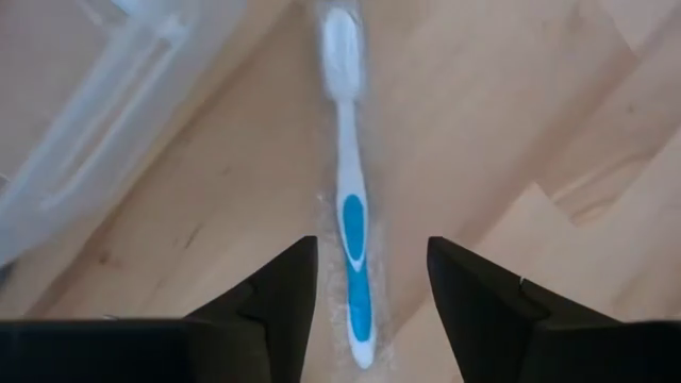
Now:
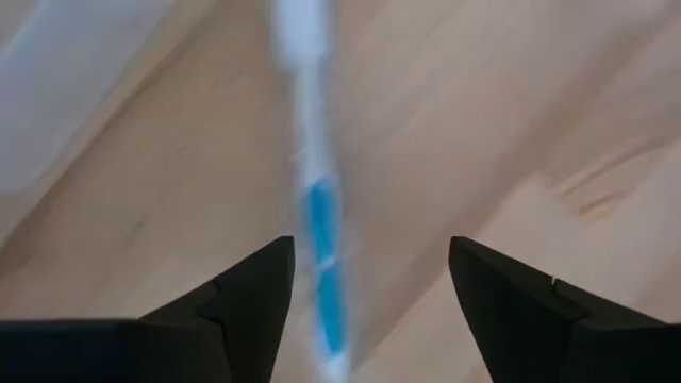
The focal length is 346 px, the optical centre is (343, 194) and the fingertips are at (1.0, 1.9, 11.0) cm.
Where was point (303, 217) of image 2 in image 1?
[337, 223]
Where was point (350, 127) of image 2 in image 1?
[384, 139]
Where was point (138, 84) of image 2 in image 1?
[203, 102]
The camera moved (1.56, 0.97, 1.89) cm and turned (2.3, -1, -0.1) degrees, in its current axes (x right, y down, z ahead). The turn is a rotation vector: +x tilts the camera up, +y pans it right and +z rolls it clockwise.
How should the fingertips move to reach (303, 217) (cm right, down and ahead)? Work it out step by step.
Match in image 1: (337, 223)
Lens distortion: small
With the camera's turn undone = (337, 223) rotated by (-2.3, 1, 0.1) degrees = (343, 237)
Parallax in x = 343 - 303 = 40 px
Pixels from centre = 343 - 343 = 0 px
Depth = (focal length × move right - pixels from centre × move ahead) / parallax = (346 × 1.56 - 0 × 1.89) / 40 = (539.76 - 0) / 40 = 539.76 / 40 = 13.5 cm
Right of the camera = (x - centre x) × depth / focal length = (303 - 343) × 13.5 / 346 = -1.6 cm
Down from the camera = (y - centre y) × depth / focal length = (217 - 194) × 13.5 / 346 = 0.9 cm
Offset = (right, down, depth) - fingertips = (-1.6, 0.9, 13.5) - (1.0, 1.9, 11.0) = (-2.6, -1.0, 2.5) cm
Between the fingers? no
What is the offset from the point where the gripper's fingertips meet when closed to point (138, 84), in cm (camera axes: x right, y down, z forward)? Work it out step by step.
Match in image 1: (203, 102)
Lens distortion: small
With the camera's turn undone = (203, 102) rotated by (-2.3, 1, 0.1) degrees = (211, 117)
Parallax in x = 211 - 138 = 73 px
Pixels from centre = 211 - 343 = -132 px
Depth = (focal length × move right - pixels from centre × move ahead) / parallax = (346 × 1.56 - (-132) × 1.89) / 73 = (539.76 - (-249.48)) / 73 = 789.24 / 73 = 10.8 cm
Right of the camera = (x - centre x) × depth / focal length = (138 - 343) × 10.8 / 346 = -6.4 cm
Down from the camera = (y - centre y) × depth / focal length = (84 - 194) × 10.8 / 346 = -3.4 cm
Offset = (right, down, depth) - fingertips = (-6.4, -3.4, 10.8) - (1.0, 1.9, 11.0) = (-7.4, -5.3, -0.2) cm
Between the fingers? no
